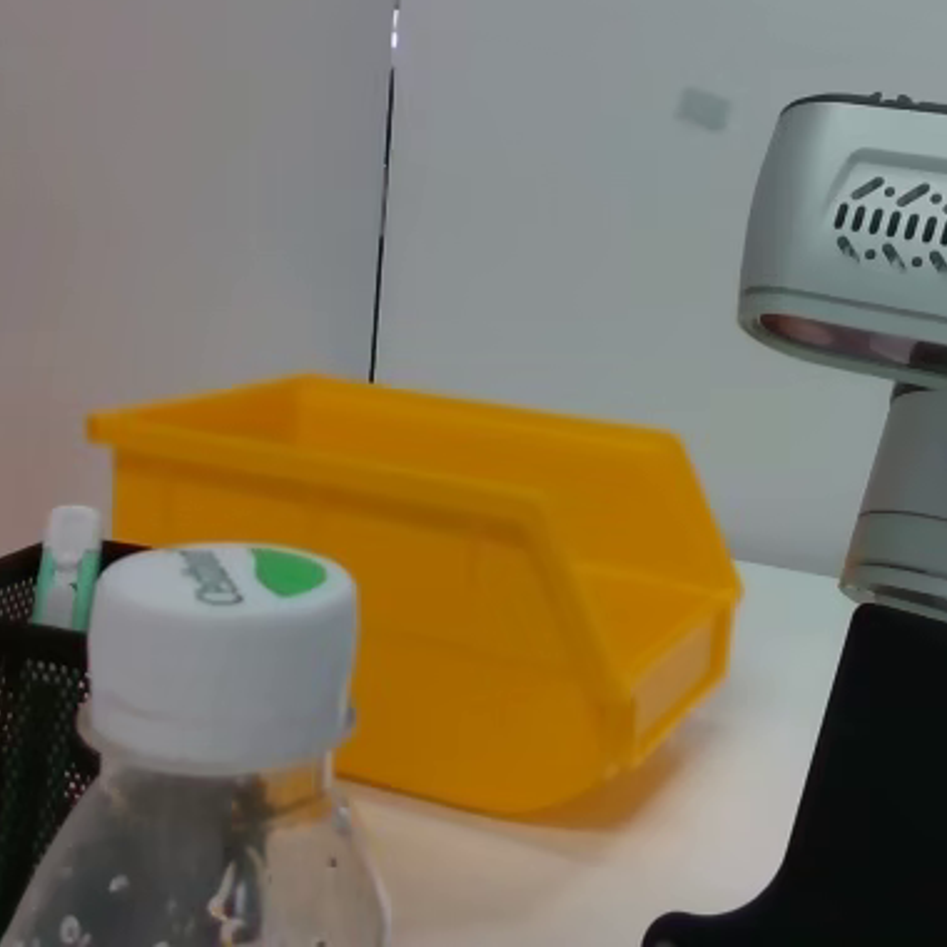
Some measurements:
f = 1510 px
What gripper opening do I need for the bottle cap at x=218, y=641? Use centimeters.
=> Around 3.1 cm across.
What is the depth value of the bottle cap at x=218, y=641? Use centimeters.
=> Close to 17.6 cm.
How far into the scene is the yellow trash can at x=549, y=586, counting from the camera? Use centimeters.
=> Around 50.0 cm.
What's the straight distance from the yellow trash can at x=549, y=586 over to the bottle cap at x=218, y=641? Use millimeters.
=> They're about 328 mm apart.
